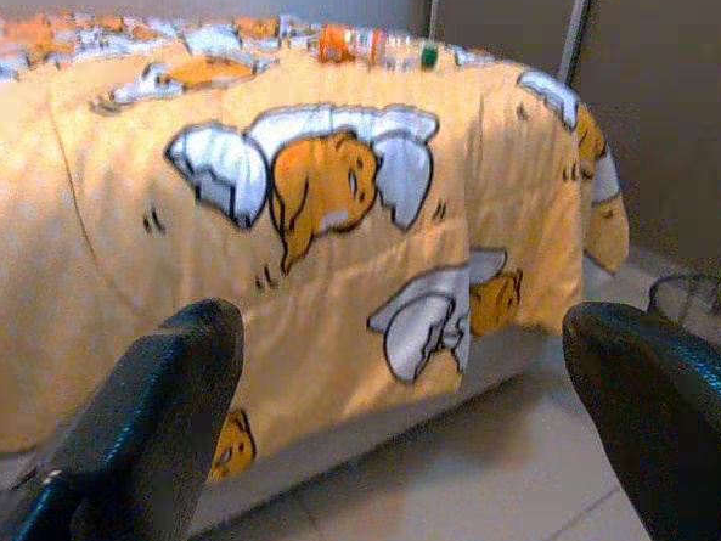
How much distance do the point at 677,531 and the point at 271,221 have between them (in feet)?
1.608

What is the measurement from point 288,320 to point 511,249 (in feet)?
1.208

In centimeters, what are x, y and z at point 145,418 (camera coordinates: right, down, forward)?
(-2.7, 1.8, 6.2)

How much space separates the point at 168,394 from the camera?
0.067 meters

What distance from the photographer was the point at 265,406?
61.3 cm

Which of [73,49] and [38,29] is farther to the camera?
[38,29]

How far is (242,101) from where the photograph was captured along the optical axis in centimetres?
57.9

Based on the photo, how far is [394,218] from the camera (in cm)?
61.2

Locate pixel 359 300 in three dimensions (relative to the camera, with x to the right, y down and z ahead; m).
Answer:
(-0.002, 0.038, 0.622)

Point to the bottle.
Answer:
(377, 44)

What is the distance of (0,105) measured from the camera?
0.505 meters

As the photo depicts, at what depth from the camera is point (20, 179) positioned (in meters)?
0.433

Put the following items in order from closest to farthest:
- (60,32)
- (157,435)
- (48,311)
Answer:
(157,435) → (48,311) → (60,32)

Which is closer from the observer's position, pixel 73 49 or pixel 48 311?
pixel 48 311

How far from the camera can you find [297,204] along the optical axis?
1.786 ft

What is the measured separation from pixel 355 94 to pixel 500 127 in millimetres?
205

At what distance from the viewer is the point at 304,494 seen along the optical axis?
815 millimetres

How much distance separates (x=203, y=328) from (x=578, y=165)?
0.776m
